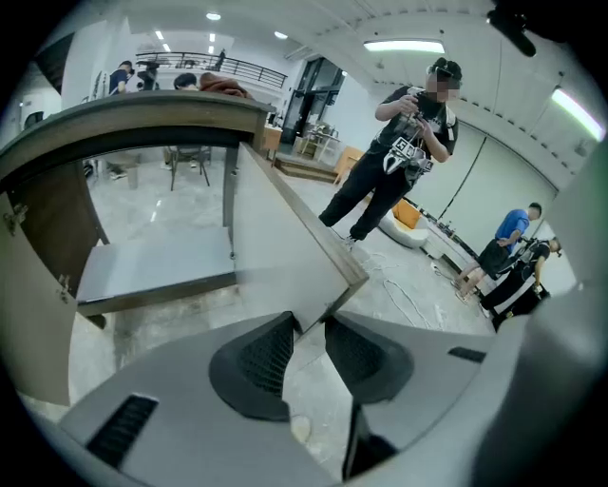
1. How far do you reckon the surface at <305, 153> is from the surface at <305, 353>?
4.65 metres
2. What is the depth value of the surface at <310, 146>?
3.84 metres
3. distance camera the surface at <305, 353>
0.55 metres
